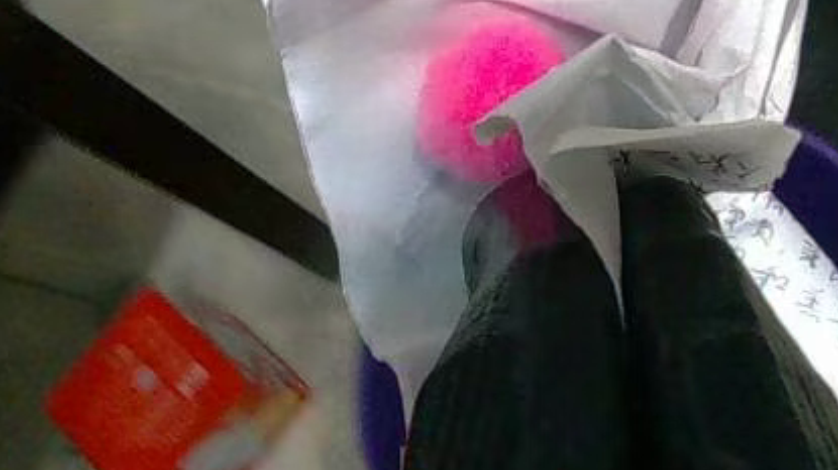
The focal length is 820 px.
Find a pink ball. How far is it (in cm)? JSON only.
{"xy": [505, 51], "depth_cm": 10.3}
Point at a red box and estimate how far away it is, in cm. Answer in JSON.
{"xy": [176, 400], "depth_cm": 56.3}
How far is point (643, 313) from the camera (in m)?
0.063
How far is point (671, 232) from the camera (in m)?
0.068
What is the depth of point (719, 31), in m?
0.104
